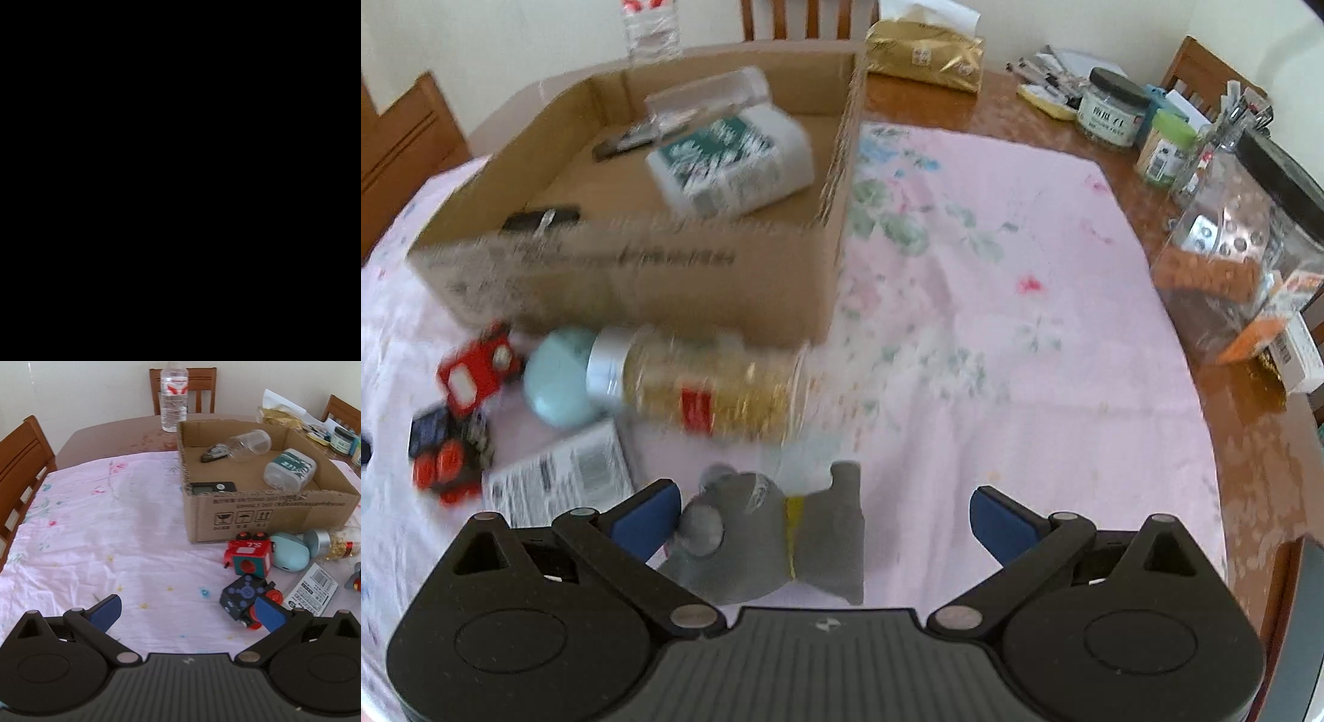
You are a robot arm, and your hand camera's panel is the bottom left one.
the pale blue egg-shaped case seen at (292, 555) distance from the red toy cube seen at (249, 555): 6.8 cm
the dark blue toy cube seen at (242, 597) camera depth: 18.1 cm
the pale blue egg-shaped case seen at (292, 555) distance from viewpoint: 21.6 cm
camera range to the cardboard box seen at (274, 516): 22.3 cm
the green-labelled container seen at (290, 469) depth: 26.0 cm
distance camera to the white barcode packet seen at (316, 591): 19.5 cm
